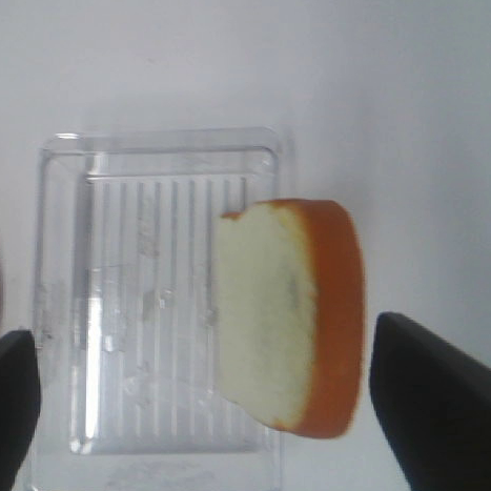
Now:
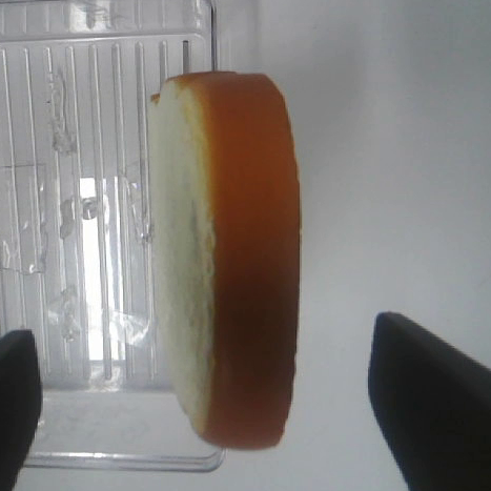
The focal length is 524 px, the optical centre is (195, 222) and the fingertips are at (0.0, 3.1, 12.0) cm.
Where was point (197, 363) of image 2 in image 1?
[294, 377]
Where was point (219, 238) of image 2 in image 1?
[320, 290]
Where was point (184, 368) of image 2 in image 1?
[277, 388]
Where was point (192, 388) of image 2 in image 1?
[288, 397]
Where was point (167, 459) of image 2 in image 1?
out of view
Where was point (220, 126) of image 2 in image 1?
[317, 224]
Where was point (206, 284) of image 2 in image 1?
[306, 321]
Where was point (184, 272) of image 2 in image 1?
[278, 323]
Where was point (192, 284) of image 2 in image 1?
[289, 327]
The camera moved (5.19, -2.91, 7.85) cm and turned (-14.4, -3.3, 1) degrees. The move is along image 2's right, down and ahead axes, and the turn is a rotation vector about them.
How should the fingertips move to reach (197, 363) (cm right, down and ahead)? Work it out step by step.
Same point in image 1: (294, 377)
Lens distortion: small
Without the rotation = (294, 377) rotated by (14.4, 3.3, -1) degrees = (323, 240)
Parallax in x = 323 - 197 = 126 px
Pixels from centre = 323 - 195 = 128 px
Depth = (focal length × move right - pixels from centre × move ahead) / parallax = (524 × 5.19 - 128 × 7.85) / 126 = (2719.56 - 1004.8) / 126 = 1714.76 / 126 = 13.6 cm
Right of the camera = (x - centre x) × depth / focal length = (197 - 195) × 13.6 / 524 = 0.1 cm
Down from the camera = (y - centre y) × depth / focal length = (363 - 222) × 13.6 / 524 = 3.7 cm
From the fingertips = (right, down, depth) - fingertips = (0.1, 3.7, 13.6) - (0.0, 3.1, 12.0) = (0.1, 0.6, 1.6) cm
Is that point where the fingertips would close? maybe
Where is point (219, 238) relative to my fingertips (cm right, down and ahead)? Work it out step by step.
Same point in image 1: (320, 290)
Lens distortion: small
Without the rotation = (320, 290) rotated by (14.4, 3.3, -1) degrees = (352, 155)
Parallax in x = 352 - 219 = 133 px
Pixels from centre = 352 - 195 = 157 px
Depth = (focal length × move right - pixels from centre × move ahead) / parallax = (524 × 5.19 - 157 × 7.85) / 133 = (2719.56 - 1232.45) / 133 = 1487.11 / 133 = 11.2 cm
Right of the camera = (x - centre x) × depth / focal length = (219 - 195) × 11.2 / 524 = 0.5 cm
Down from the camera = (y - centre y) × depth / focal length = (238 - 222) × 11.2 / 524 = 0.3 cm
From the fingertips = (right, down, depth) - fingertips = (0.5, 0.3, 11.2) - (0.0, 3.1, 12.0) = (0.5, -2.8, -0.8) cm
Is that point where the fingertips would close? no
